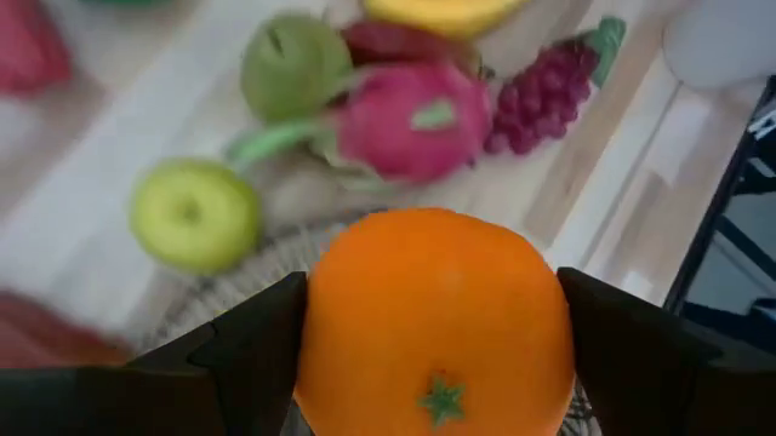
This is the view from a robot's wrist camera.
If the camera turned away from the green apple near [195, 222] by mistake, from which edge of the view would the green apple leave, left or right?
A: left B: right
A
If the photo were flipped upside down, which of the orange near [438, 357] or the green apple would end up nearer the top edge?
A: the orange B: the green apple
A
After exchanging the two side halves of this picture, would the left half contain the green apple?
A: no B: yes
A
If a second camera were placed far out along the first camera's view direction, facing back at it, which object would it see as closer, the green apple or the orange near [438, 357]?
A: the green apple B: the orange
A
